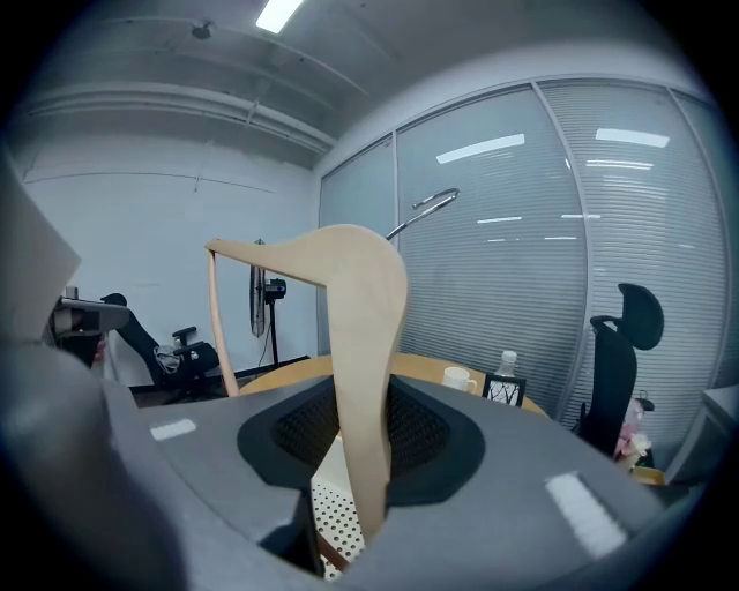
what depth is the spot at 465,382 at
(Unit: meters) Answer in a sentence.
Measured from the camera, the spot at 465,382 is 0.463 metres away.

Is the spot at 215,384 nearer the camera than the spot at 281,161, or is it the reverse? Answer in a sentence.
Looking at the spot at 215,384 and the spot at 281,161, the camera sits closer to the spot at 215,384.

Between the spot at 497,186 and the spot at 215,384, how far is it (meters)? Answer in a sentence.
The straight-line distance between the spot at 215,384 and the spot at 497,186 is 2.671 metres.

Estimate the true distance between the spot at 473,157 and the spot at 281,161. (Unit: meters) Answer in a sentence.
The distance of the spot at 473,157 from the spot at 281,161 is about 1.983 metres.

